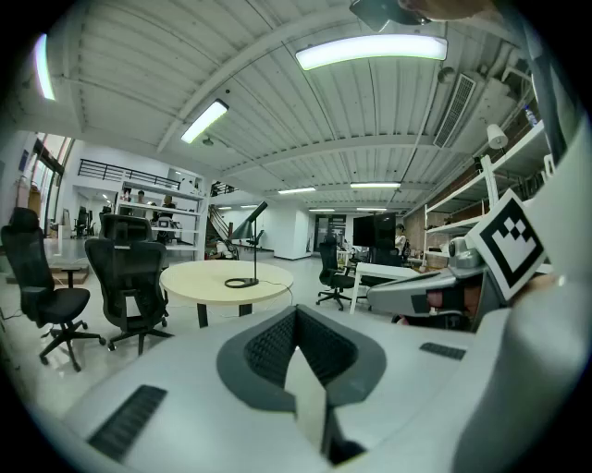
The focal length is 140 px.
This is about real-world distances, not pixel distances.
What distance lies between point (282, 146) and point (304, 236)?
3891mm

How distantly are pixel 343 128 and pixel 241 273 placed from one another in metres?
2.608

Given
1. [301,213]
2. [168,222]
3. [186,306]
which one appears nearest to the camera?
[186,306]

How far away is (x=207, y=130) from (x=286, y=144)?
61.98 inches

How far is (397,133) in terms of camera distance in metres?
1.757

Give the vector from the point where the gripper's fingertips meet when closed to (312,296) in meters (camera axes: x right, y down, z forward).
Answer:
(0.308, 1.139, 2.540)

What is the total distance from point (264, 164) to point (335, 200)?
11.666ft

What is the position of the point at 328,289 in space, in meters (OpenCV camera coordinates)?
(0.736, 1.212, 3.017)

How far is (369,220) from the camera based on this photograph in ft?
9.877

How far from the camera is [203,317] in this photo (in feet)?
3.122

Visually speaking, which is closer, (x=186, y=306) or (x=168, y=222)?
(x=186, y=306)

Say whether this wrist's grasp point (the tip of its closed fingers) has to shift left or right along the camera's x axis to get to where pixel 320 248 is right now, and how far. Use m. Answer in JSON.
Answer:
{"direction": "right", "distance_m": 0.401}

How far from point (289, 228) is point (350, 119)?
4390mm

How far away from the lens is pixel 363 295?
2.687 meters

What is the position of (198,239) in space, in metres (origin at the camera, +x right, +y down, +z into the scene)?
(-2.636, 0.096, 3.349)

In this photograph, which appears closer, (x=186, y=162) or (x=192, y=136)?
(x=192, y=136)

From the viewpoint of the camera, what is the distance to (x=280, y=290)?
0.804 meters

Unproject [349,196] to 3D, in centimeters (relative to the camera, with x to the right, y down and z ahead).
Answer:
(206.4, -156.0, 517.9)

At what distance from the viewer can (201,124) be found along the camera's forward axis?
1435 mm

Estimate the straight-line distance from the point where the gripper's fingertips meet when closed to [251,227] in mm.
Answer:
800

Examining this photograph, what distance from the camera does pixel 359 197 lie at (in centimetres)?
498.2

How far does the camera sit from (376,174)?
10.999ft

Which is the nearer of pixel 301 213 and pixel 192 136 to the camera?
pixel 192 136

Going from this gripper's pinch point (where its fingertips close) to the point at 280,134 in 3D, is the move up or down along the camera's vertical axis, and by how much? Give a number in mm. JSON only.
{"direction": "up", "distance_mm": 1942}

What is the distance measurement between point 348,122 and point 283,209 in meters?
4.336

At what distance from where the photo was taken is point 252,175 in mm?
4204

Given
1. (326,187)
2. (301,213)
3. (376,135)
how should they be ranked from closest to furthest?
1. (376,135)
2. (326,187)
3. (301,213)
